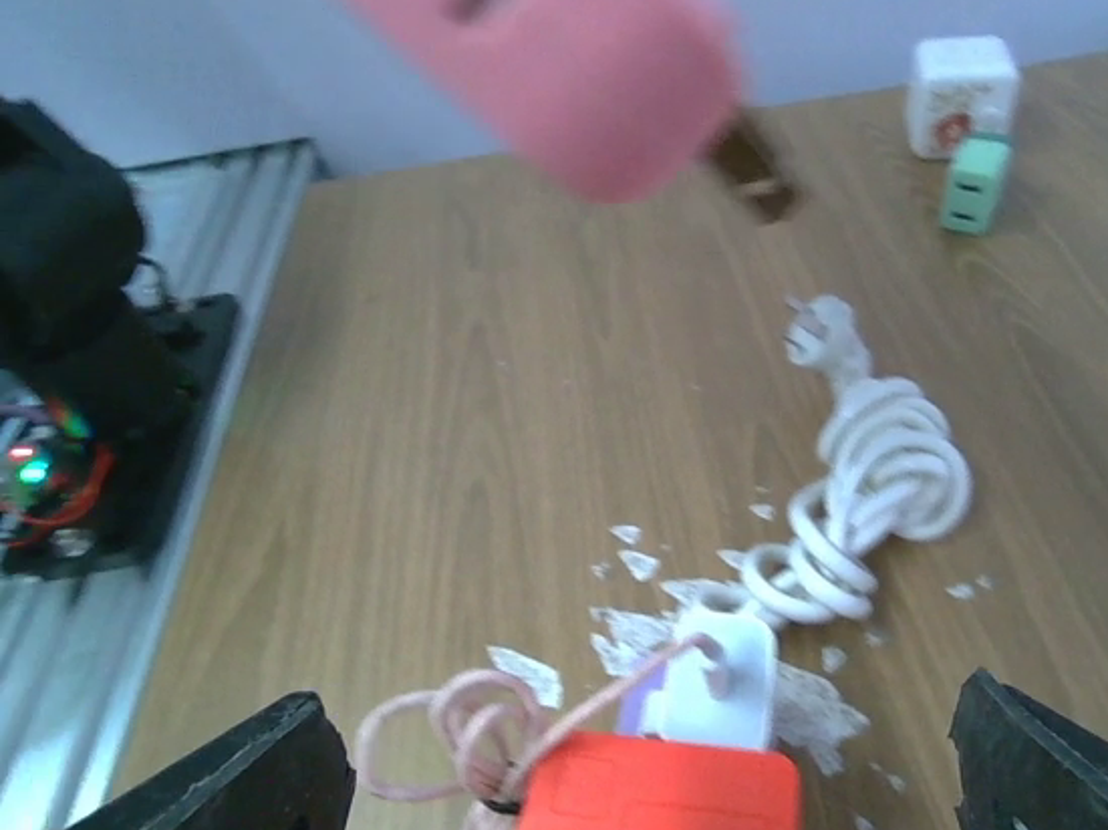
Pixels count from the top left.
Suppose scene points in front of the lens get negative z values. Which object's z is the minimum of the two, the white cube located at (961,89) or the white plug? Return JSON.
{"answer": "the white cube"}
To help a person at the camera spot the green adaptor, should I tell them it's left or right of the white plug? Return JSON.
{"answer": "right"}
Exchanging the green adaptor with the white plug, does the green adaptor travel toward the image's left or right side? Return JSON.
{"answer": "left"}
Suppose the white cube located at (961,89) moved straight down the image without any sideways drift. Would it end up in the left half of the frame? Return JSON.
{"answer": "no"}
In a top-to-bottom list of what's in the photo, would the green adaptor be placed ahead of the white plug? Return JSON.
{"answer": "yes"}
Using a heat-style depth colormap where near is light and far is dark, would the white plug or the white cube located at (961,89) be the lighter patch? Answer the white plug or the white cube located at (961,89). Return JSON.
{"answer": "the white plug"}
